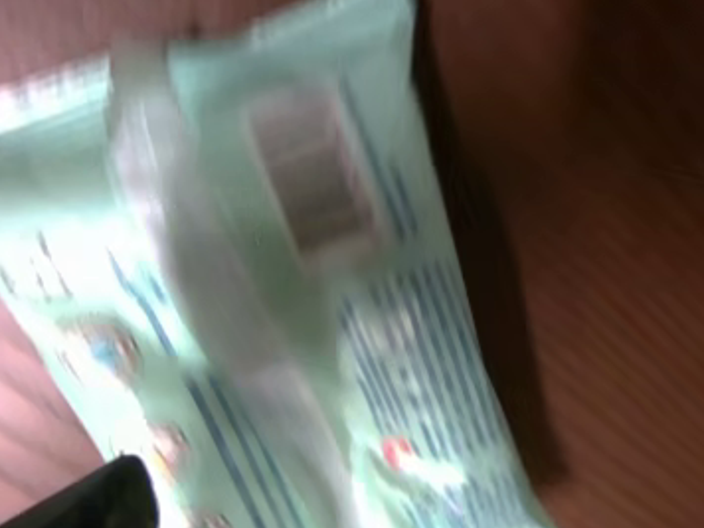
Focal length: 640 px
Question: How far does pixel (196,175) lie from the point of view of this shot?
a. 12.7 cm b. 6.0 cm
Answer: a.

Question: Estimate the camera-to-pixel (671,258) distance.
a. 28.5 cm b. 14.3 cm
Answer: b.

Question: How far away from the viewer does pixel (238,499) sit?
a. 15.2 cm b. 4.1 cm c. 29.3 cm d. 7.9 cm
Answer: a.

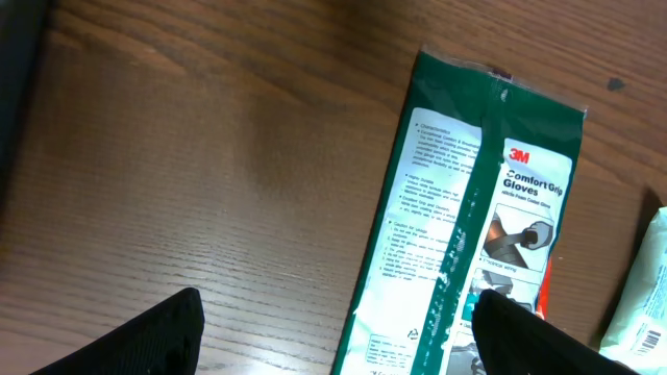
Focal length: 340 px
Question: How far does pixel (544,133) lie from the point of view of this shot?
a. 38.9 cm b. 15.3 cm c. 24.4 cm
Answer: c.

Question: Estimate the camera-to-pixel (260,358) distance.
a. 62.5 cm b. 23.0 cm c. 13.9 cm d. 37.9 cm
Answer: b.

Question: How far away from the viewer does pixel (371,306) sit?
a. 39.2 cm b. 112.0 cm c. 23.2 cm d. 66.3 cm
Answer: c.

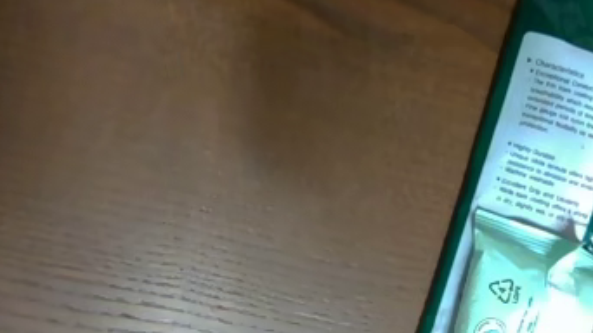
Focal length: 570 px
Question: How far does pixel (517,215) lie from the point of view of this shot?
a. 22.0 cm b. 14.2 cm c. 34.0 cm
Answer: a.

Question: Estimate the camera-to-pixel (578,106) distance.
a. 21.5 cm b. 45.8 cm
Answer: a.

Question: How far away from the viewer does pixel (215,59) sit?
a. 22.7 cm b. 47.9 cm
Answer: a.

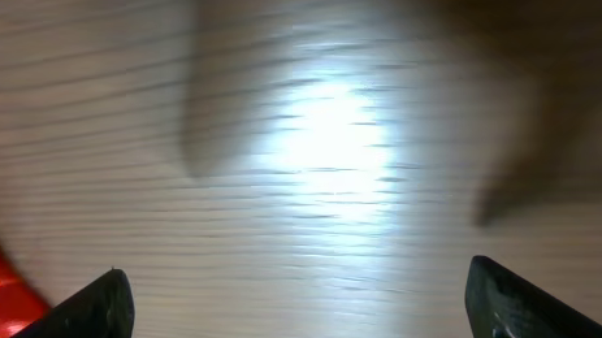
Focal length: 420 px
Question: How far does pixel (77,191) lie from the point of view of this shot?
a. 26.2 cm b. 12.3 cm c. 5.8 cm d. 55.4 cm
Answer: b.

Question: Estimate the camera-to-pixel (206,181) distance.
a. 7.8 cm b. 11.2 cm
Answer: b.

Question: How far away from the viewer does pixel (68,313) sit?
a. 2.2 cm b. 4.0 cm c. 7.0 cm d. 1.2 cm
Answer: c.

